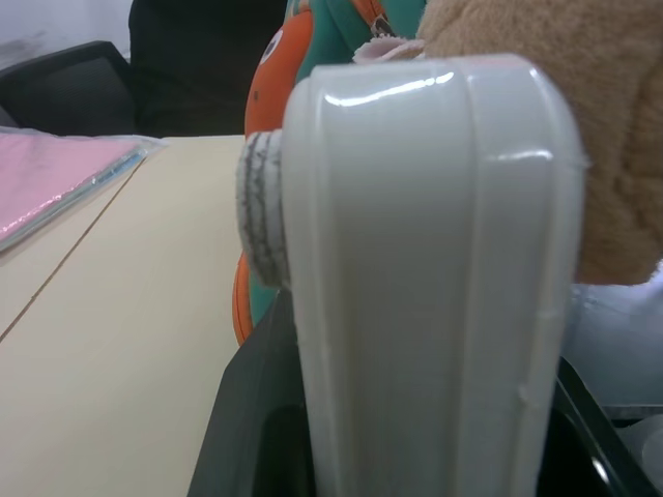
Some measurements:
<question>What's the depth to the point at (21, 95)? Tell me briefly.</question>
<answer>The camera is 789 millimeters from the point at (21, 95).</answer>
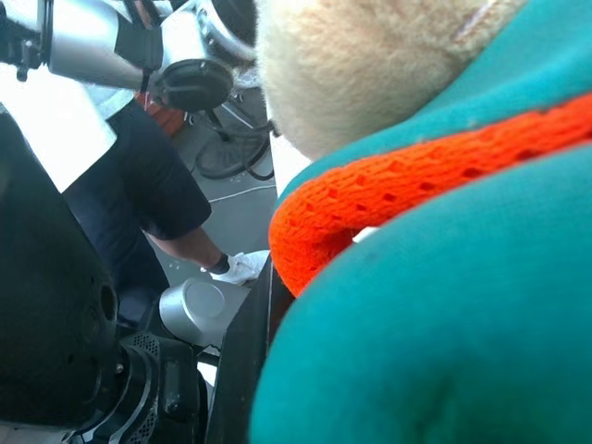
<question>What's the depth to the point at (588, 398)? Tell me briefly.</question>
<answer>The camera is 47 millimeters from the point at (588, 398).</answer>
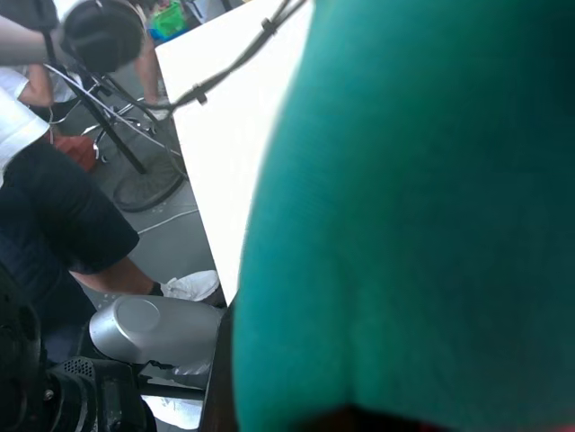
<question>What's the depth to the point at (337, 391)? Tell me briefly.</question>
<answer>The camera is 67 millimeters from the point at (337, 391).</answer>
